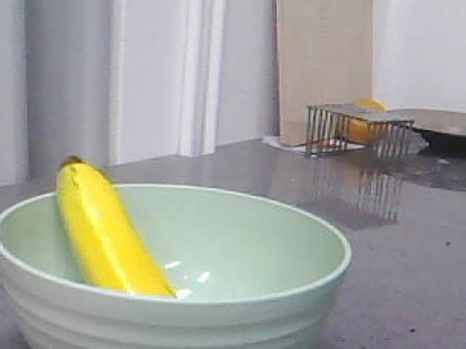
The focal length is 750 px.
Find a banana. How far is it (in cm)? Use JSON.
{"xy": [115, 260], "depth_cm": 43.5}
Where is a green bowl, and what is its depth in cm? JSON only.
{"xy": [254, 267], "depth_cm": 50.3}
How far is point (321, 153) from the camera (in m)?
1.142
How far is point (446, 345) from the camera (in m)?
0.553
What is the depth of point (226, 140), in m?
1.096
